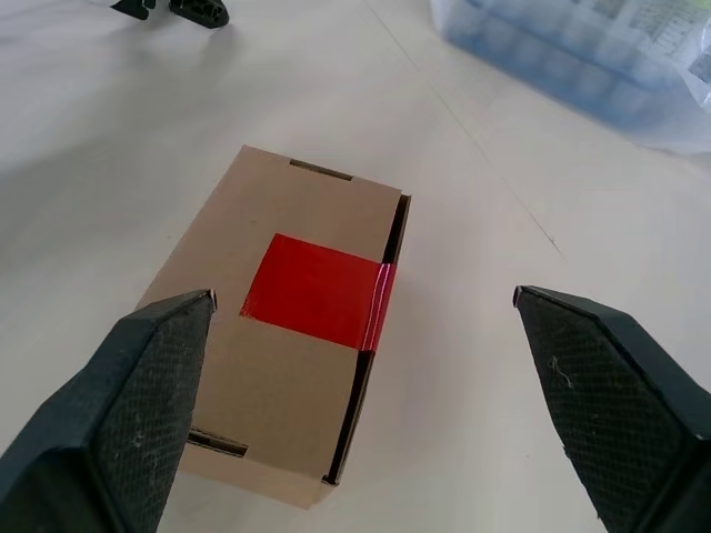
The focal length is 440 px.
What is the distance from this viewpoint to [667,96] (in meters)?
0.396

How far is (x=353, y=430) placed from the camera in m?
0.148

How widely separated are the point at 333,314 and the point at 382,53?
1.136ft

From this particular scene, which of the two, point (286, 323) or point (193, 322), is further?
point (286, 323)

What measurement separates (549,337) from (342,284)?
10.7 cm

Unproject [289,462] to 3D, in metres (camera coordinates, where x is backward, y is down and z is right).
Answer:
(-0.139, 0.063, -0.019)

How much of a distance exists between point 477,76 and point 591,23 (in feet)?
0.346

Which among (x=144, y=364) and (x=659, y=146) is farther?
(x=659, y=146)

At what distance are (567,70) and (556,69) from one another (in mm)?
10

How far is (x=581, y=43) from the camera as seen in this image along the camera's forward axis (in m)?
0.407

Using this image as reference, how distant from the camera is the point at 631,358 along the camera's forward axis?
0.065 meters

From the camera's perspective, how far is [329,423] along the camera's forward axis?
0.148 metres

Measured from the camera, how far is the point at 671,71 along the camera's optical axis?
0.386 m

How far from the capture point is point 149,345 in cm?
6.9

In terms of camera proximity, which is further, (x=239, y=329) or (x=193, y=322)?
(x=239, y=329)

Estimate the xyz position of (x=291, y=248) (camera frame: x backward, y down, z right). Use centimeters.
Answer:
(-19.4, -0.7, -2.5)

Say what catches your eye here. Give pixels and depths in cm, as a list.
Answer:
- red tape (317, 291): 18.2 cm
- box (296, 376): 15.8 cm

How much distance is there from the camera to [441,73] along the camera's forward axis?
0.427 m
